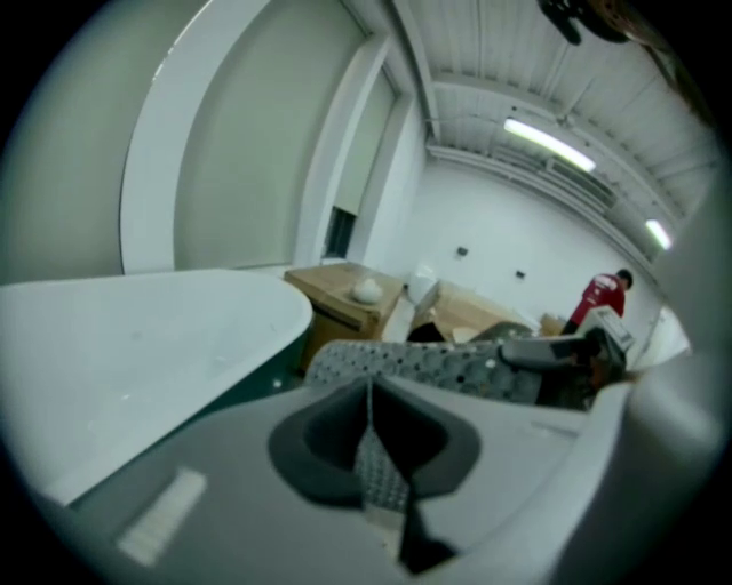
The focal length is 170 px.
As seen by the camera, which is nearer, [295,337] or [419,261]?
[295,337]

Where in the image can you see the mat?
(423, 363)

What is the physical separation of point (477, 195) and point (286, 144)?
3.045 m

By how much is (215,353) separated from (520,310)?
3.964 m

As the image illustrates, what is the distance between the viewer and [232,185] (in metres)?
0.640

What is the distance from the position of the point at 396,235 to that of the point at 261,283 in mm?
2438

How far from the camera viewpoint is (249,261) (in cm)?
92.5

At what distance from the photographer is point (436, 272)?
9.960 feet

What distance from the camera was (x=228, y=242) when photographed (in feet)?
2.469

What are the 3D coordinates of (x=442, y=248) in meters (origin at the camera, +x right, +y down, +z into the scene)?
(1.311, -0.840, 2.918)

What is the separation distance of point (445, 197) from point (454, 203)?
0.205 meters

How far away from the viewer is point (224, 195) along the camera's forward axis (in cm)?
62.8

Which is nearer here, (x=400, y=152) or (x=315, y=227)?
(x=315, y=227)

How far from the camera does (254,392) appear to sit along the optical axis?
303 millimetres

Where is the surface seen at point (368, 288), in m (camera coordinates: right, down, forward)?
(-0.002, -0.027, 0.708)

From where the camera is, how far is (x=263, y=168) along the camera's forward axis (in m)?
0.739

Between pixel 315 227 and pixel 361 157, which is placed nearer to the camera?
pixel 315 227

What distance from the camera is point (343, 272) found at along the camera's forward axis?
3.393 ft
